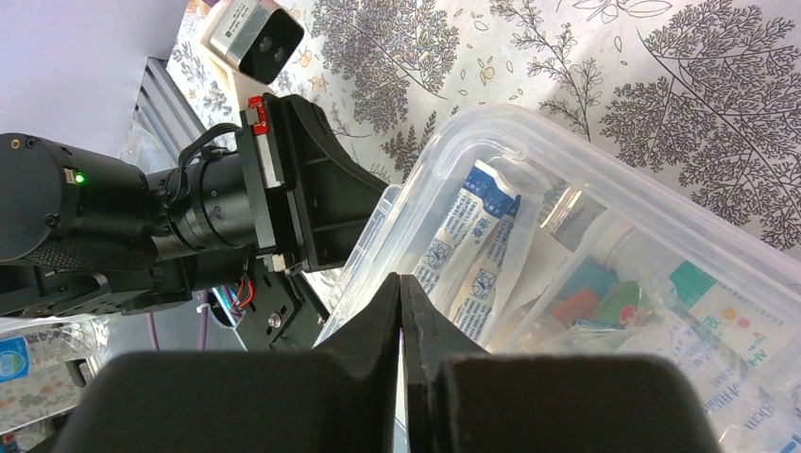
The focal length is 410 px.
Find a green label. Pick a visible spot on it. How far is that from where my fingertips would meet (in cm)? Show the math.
Where the fingertips would meet: at (402, 281), depth: about 14.9 cm
Green label: at (693, 282), depth: about 18.6 cm
Forward = object depth - fingertip depth = 18.6 - 14.9 = 3.7 cm
Right of the fingertips: about 13.4 cm
Down from the fingertips: about 0.5 cm
Total distance = sqrt(forward^2 + right^2 + down^2) = sqrt(3.7^2 + 13.4^2 + 0.5^2) = 13.9 cm
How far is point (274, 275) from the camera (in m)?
0.401
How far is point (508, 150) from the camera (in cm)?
13.6
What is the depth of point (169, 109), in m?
0.511
